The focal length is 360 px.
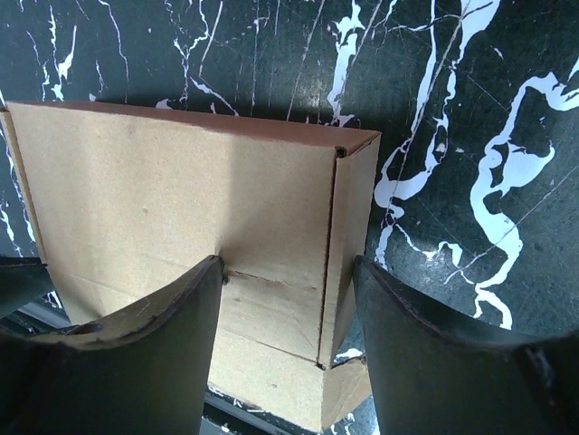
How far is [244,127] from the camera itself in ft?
0.453

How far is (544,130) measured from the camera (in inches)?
5.07

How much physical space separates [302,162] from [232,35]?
3.46 inches

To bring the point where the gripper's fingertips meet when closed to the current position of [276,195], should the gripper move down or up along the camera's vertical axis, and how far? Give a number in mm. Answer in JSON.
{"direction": "up", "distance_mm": 29}

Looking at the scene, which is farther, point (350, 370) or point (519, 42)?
point (350, 370)

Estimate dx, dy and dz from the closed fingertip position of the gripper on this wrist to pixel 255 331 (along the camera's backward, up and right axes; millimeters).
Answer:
(-7, -29, -15)

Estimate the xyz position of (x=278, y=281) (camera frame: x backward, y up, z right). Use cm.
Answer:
(-14.0, -2.4, -0.6)

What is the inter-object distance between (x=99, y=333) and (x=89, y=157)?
0.119 m

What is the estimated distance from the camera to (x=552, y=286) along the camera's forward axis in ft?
0.481

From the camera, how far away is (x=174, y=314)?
0.088 m

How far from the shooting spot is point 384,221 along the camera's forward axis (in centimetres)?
16.7

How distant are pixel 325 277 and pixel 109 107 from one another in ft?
0.447

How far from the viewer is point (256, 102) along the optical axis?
17.2 centimetres

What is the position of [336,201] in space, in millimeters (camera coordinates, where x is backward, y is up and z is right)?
(-119, 7, 14)

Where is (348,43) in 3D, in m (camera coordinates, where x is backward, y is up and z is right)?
(-0.146, 0.074, 0.023)

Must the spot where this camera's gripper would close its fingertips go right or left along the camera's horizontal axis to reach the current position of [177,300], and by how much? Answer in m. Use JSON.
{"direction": "left", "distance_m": 0.030}

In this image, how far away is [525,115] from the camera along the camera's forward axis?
13.0 cm

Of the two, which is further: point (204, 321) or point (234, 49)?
point (234, 49)

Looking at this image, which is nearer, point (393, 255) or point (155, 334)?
point (155, 334)

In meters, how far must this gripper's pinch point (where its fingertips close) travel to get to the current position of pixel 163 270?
0.063

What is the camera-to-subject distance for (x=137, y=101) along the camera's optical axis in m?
0.202

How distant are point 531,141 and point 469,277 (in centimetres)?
6.3

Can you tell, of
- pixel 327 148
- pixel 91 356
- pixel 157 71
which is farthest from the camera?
pixel 157 71

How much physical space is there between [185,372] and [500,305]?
13.7cm

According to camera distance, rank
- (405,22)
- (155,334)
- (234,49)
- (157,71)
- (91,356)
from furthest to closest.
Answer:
(157,71) > (234,49) > (405,22) > (155,334) > (91,356)

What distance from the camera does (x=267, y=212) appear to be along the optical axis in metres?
0.131

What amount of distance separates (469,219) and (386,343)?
0.078 meters
